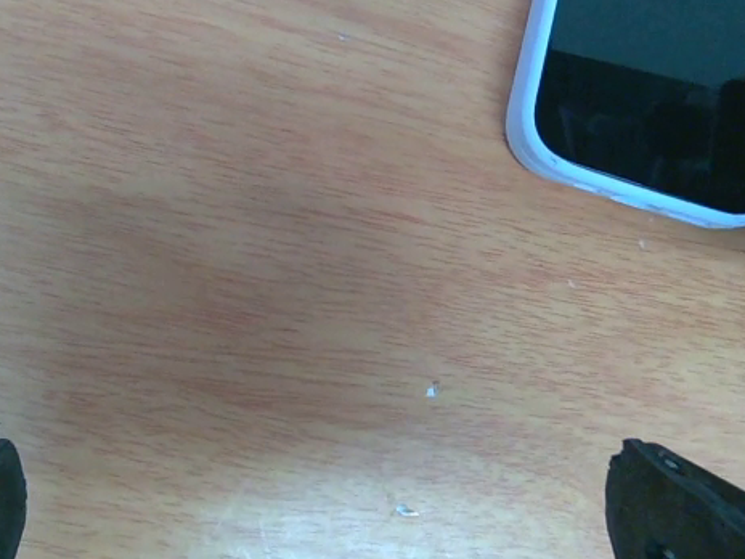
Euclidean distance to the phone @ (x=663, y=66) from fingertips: 13.9 cm
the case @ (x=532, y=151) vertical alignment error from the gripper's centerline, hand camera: 2.8 cm up
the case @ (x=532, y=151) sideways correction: 5.3 cm right
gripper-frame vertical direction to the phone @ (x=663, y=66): up
